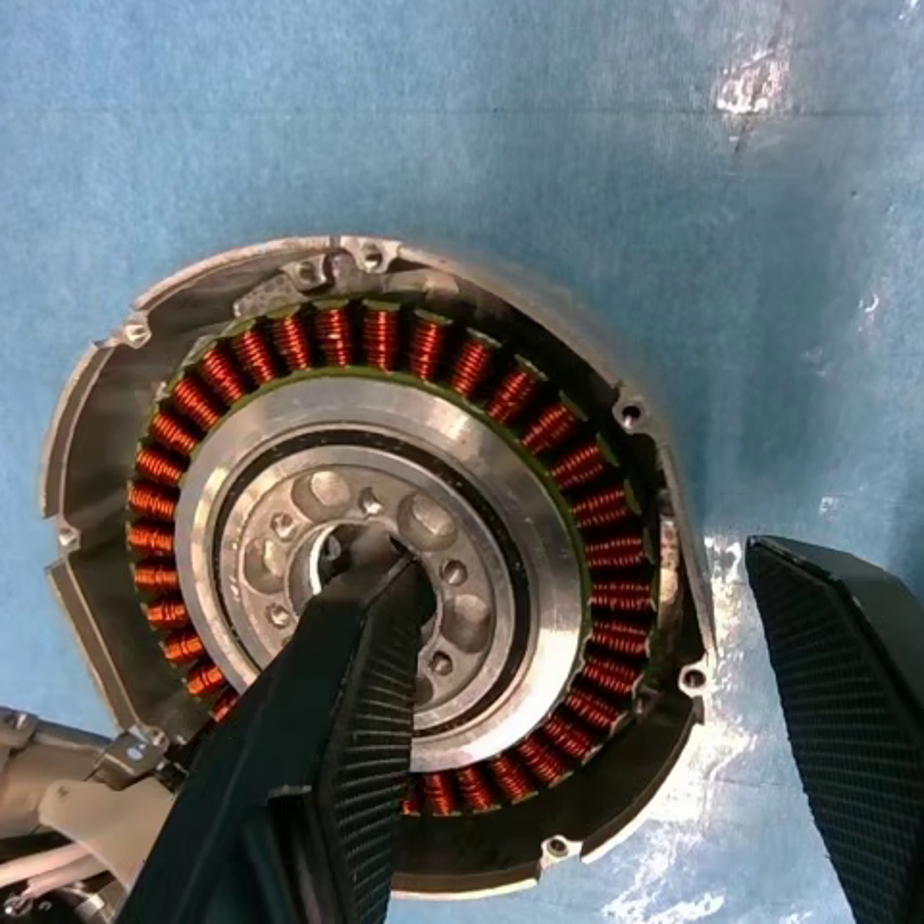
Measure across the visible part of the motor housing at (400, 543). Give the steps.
True size ≈ 9.6 cm
Opposite edges: (83, 356), (700, 720)
Size in pixels = √((700 − 83)² + (720 − 356)²) = 716 px
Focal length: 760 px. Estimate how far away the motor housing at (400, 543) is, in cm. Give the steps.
Depth = focal length × true size / size in pixels = 760 × 9.6 / 716 = 10.2 cm
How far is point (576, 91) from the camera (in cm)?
10.6
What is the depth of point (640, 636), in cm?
10.1
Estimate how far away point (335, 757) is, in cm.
6.6
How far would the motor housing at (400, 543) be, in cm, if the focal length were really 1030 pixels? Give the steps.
Depth = focal length × true size / size in pixels = 1030 × 9.6 / 716 = 13.8 cm
